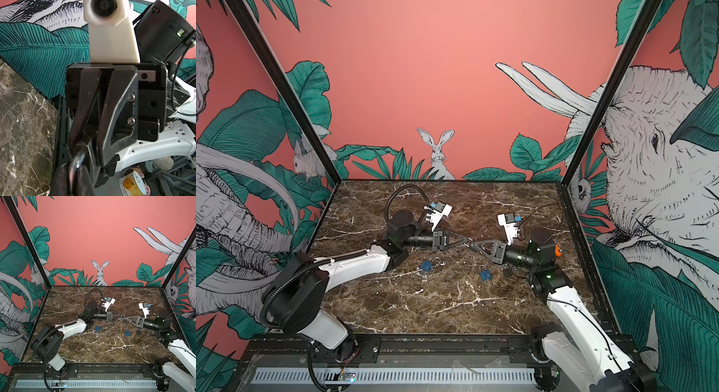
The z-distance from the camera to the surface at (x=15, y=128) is 434 millimeters.
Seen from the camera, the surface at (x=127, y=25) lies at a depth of 164 millimeters.
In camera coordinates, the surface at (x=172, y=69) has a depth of 263 millimeters.
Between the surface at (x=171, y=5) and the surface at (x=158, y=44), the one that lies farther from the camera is the surface at (x=171, y=5).
